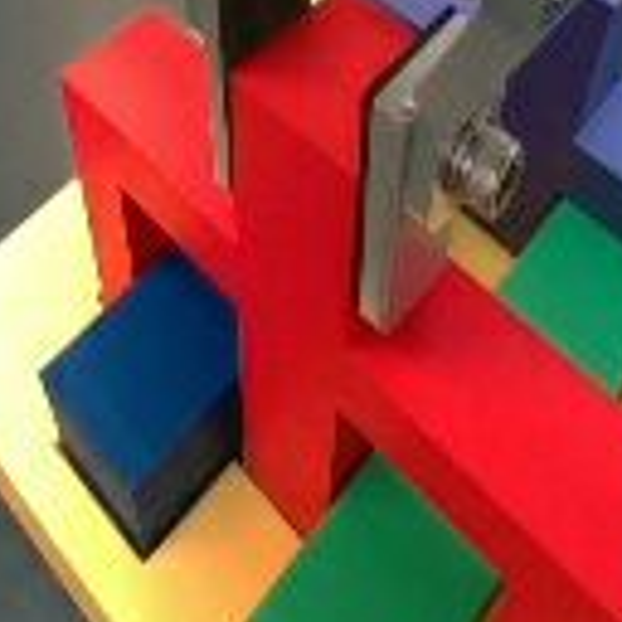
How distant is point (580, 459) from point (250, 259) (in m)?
0.070

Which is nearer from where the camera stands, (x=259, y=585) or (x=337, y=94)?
(x=337, y=94)

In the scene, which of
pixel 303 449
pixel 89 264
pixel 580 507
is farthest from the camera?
pixel 89 264

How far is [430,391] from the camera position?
0.142 m

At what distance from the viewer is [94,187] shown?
20.1cm

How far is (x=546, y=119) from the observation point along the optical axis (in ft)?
0.720

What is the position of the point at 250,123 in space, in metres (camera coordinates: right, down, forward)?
(-0.011, -0.025, 0.136)

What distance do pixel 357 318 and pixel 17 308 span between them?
135 mm

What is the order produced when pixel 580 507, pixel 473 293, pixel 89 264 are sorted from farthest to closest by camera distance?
pixel 89 264, pixel 473 293, pixel 580 507

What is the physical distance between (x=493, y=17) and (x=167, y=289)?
0.120m

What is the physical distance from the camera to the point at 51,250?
244 mm

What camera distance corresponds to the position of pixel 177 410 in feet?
0.614

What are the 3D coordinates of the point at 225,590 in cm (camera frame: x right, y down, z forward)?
(-2.2, 5.5, 19.4)

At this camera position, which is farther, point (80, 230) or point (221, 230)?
point (80, 230)

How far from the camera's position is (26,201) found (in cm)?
32.5

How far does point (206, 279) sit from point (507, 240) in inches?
4.03

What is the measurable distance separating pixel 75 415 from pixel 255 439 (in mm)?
46

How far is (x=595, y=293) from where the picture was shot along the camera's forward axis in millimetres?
209

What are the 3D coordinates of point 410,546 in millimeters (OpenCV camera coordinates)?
(23, 41, 173)

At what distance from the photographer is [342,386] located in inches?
5.96

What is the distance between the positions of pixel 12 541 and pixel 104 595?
0.261 ft

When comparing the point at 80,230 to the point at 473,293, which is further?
the point at 80,230

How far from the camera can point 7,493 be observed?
232 millimetres
